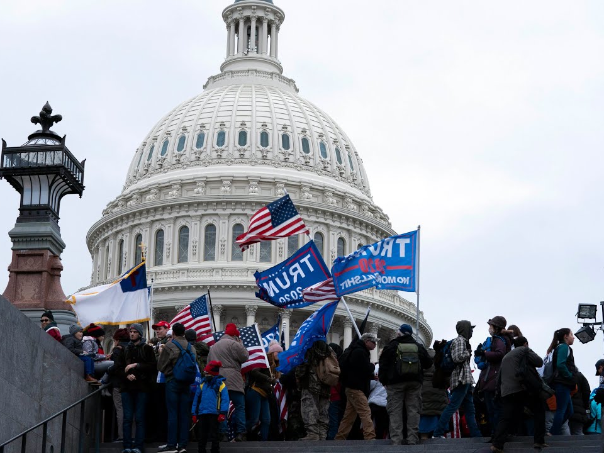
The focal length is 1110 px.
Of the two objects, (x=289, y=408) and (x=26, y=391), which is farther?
(x=289, y=408)

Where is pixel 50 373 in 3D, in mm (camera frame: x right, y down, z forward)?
(-2827, 1653, 12431)

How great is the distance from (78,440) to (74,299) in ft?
21.0

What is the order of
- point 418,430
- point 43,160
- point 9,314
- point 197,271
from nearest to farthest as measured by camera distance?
point 9,314, point 418,430, point 43,160, point 197,271

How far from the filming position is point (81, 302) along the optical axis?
62.4 ft

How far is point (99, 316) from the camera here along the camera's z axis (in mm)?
19044

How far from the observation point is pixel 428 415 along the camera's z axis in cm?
1375

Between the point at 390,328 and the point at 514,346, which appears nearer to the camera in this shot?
the point at 514,346

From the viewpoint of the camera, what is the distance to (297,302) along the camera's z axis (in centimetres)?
1884

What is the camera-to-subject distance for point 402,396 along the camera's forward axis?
13.2 metres

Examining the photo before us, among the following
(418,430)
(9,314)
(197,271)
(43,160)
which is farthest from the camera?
(197,271)

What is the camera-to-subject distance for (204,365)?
14.6 m

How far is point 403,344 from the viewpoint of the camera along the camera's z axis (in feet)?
42.8

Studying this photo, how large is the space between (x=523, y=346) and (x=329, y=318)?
5.19 meters

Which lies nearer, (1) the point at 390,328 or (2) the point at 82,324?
(2) the point at 82,324

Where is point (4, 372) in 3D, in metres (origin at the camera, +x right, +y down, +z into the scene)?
(-2.98, 1.47, 11.05)

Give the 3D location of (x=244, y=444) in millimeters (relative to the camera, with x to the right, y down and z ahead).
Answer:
(-686, 2597, 13242)

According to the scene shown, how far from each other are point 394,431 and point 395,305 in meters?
67.2

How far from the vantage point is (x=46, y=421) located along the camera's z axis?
10.3m

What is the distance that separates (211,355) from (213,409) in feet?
4.29

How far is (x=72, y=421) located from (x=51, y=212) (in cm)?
660

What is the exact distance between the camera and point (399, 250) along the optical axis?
18.1 metres

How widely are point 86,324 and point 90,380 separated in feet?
19.3
